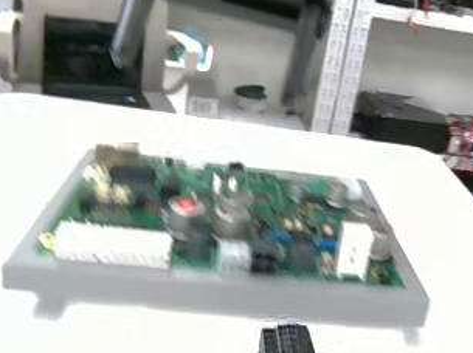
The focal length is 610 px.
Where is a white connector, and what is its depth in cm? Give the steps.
Position in the image: (69, 240)
Edges: (54, 239), (170, 250)
Span in the image = √((170 - 54)² + (250 - 239)²) = 117 px
Real span ≈ 5.6 cm
Distance = focal length × real span / span in the image = 610 × 5.6 / 117 = 29.2 cm
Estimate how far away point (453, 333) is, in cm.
54.2
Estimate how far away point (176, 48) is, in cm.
192.3
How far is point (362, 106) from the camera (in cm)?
285.4
